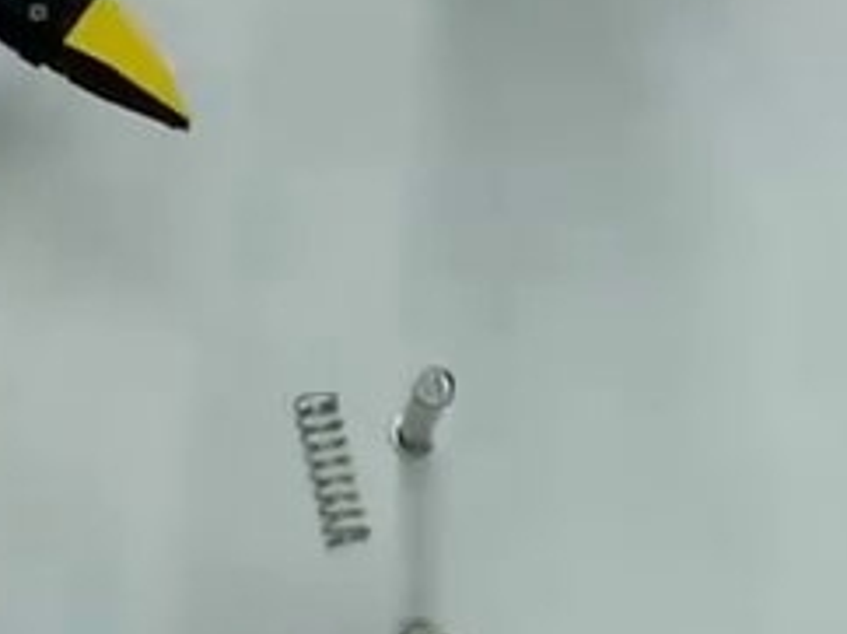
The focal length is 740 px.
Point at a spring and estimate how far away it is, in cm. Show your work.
Position in the image: (323, 439)
Edge pixels: (312, 393), (348, 543)
Size in pixels = √((348 − 312)² + (543 − 393)²) = 154 px
Physical size ≈ 5.4 cm
Depth = focal length × physical size / size in pixels = 740 × 5.4 / 154 = 25.9 cm
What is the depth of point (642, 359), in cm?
28.0
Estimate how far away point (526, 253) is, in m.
0.293
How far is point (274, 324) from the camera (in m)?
0.276
